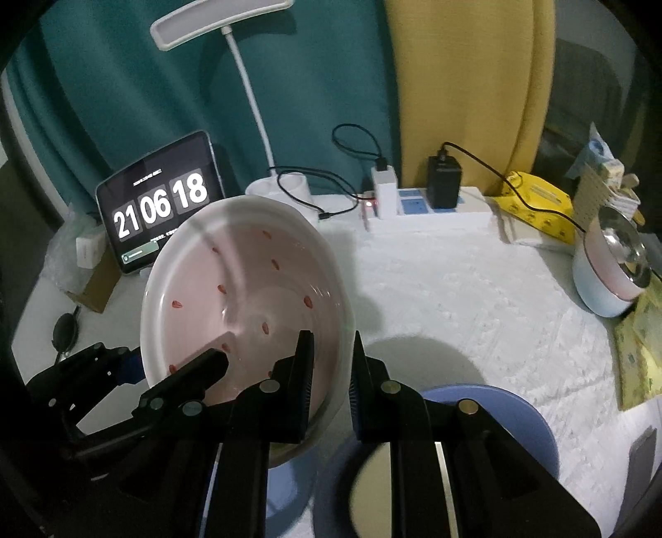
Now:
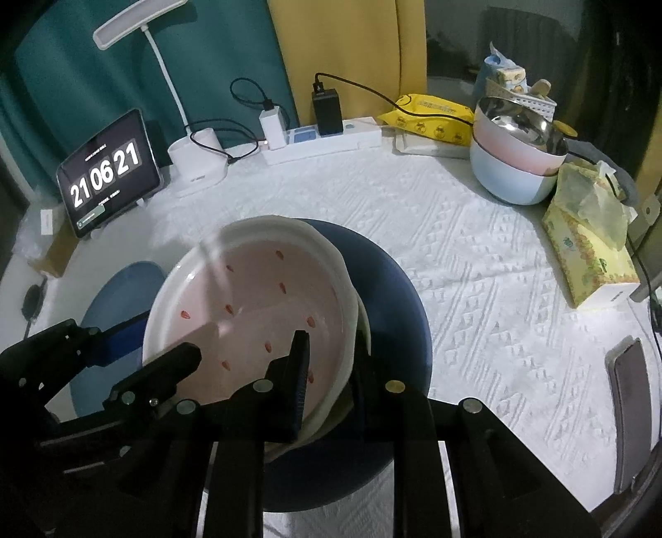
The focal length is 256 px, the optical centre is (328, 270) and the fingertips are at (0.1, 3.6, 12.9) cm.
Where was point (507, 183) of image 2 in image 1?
[599, 299]
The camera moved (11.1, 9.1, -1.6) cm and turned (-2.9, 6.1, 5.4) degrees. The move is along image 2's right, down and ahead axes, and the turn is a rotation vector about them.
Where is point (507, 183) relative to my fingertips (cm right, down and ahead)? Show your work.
Match in image 1: (599, 299)
Lens distortion: too large to triangulate
Estimated depth ≈ 20.9 cm
Right of the camera ≈ 18.9 cm
Down from the camera ≈ -9.2 cm
From the fingertips = (right, down, depth) − fingertips = (18.9, -9.2, 20.9) − (0.1, 3.6, 12.9) = (18.8, -12.8, 8.0) cm
Between the fingers? no
